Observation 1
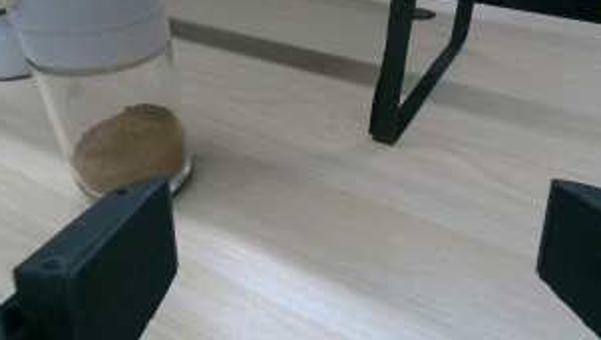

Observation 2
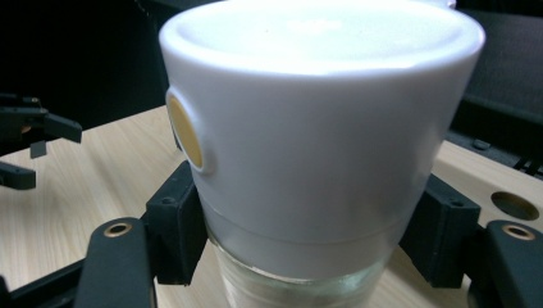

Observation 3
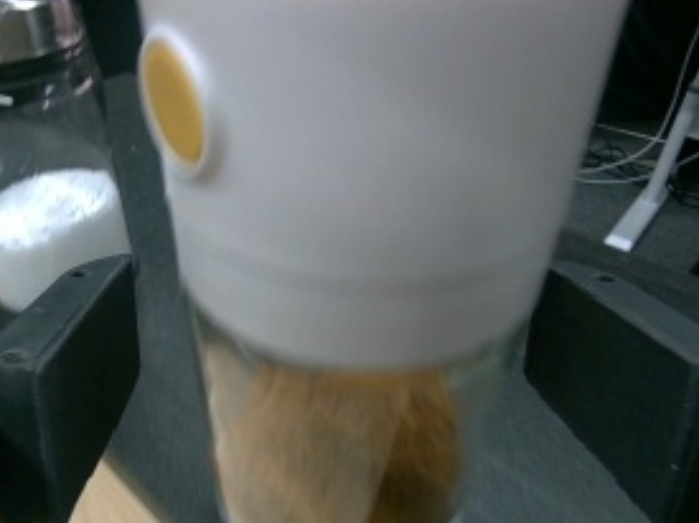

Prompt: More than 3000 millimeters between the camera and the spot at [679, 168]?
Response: No

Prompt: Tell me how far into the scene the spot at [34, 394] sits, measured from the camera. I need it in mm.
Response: 62 millimeters

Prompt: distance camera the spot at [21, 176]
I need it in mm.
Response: 142 millimeters

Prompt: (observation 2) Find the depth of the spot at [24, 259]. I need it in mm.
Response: 316 millimeters

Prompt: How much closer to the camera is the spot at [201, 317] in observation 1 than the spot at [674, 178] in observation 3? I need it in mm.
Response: 1857 millimeters

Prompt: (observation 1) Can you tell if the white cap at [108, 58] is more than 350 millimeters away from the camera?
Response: No

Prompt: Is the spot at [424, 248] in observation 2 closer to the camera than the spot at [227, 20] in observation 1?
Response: Yes

